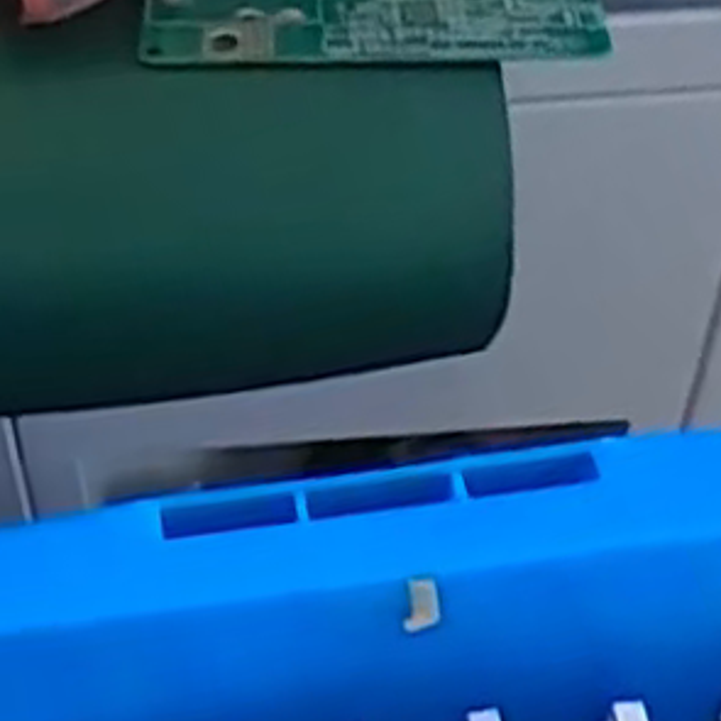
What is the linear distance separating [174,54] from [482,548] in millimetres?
147

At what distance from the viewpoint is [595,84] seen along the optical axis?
0.624 meters

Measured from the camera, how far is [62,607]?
36.3 cm

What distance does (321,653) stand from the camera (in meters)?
0.376

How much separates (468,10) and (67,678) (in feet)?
0.650

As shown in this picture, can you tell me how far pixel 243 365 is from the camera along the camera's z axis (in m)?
0.435

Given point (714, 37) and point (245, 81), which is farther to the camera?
point (714, 37)

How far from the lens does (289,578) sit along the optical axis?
0.369m

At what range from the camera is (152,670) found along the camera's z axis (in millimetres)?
374

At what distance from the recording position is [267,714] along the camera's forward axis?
385 mm

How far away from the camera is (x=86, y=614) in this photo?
1.186 ft

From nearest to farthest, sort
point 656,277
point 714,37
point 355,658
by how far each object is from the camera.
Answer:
1. point 355,658
2. point 714,37
3. point 656,277

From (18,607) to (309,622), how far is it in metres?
0.068

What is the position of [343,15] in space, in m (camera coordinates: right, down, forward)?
(-0.004, -0.090, 0.399)

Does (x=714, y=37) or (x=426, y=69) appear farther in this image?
(x=714, y=37)

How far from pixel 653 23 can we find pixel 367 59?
9.47 inches

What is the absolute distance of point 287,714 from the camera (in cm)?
38.5

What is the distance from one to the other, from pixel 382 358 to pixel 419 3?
0.100 m

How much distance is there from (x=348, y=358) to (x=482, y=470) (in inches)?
2.69

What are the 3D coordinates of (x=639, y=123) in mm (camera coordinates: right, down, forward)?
(116, -99, 650)

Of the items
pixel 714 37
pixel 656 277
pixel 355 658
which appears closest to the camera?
pixel 355 658

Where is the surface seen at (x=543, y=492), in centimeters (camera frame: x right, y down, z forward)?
(4.4, 3.1, 38.3)
